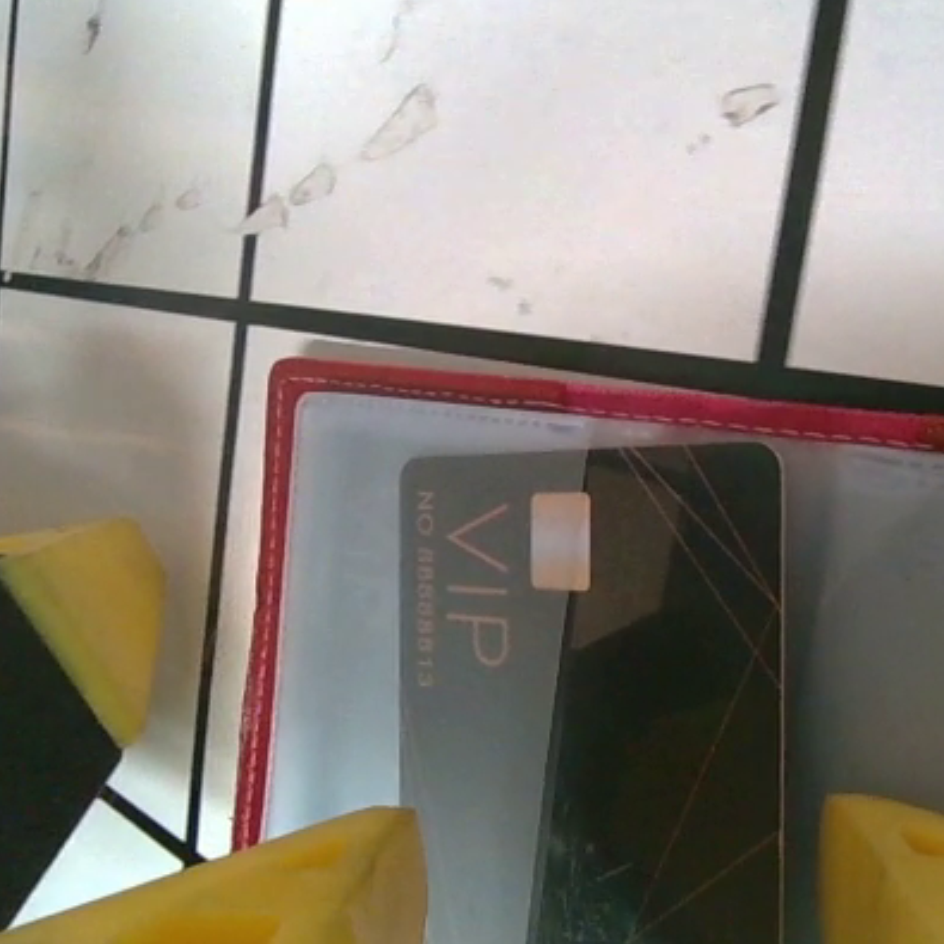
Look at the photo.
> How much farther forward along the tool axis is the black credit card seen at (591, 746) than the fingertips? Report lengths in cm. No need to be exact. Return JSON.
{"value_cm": 2}
